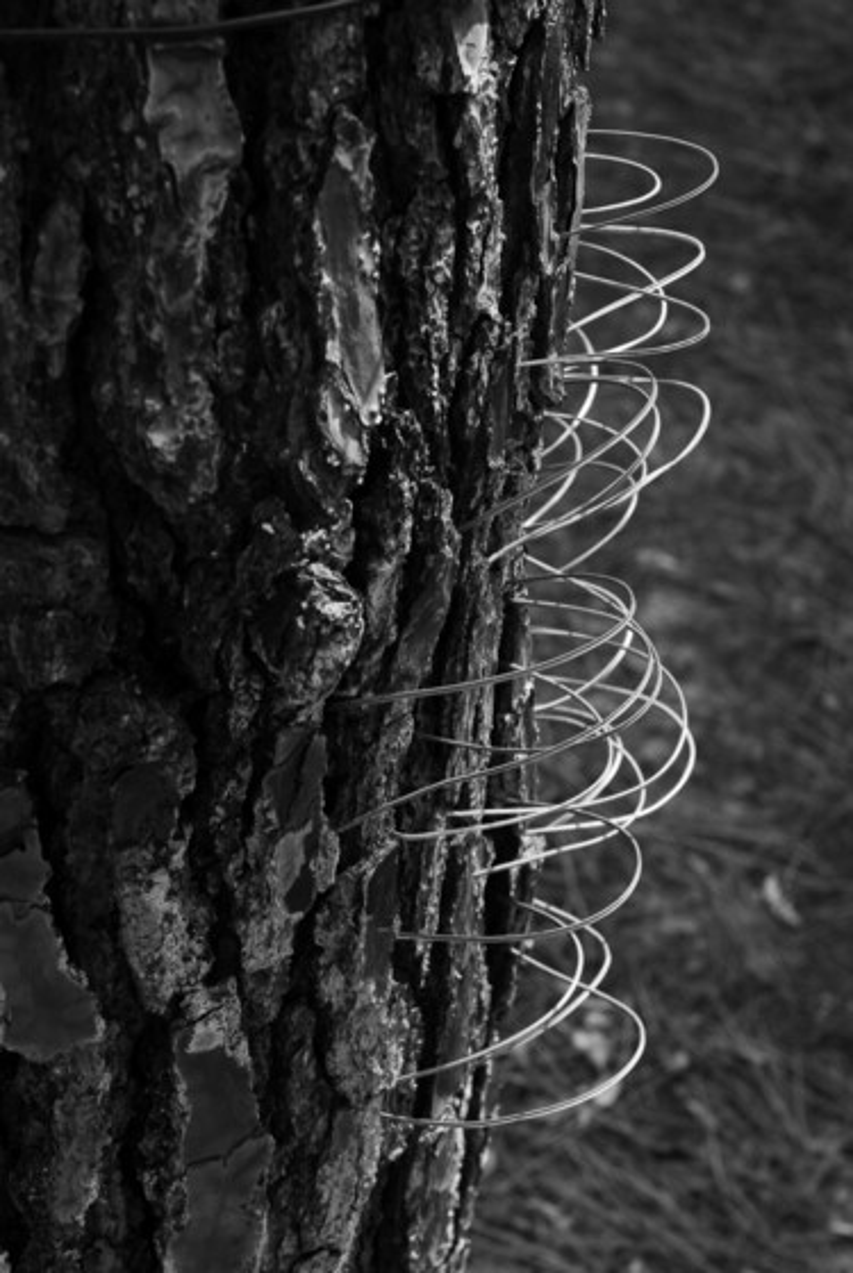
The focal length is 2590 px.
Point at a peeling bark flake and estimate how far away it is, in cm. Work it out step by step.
Location: (349, 294)
Opposite edges: (344, 112), (353, 467)
Size in pixels = sqrt((353 - 344)^2 + (467 - 112)^2) = 355 px
True size ≈ 16.0 cm
Distance from the camera = focal length * true size / size in pixels = 2590 * 16.0 / 355 = 116.7 cm
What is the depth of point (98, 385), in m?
1.147
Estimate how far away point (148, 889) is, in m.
1.213
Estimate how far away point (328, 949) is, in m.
1.270
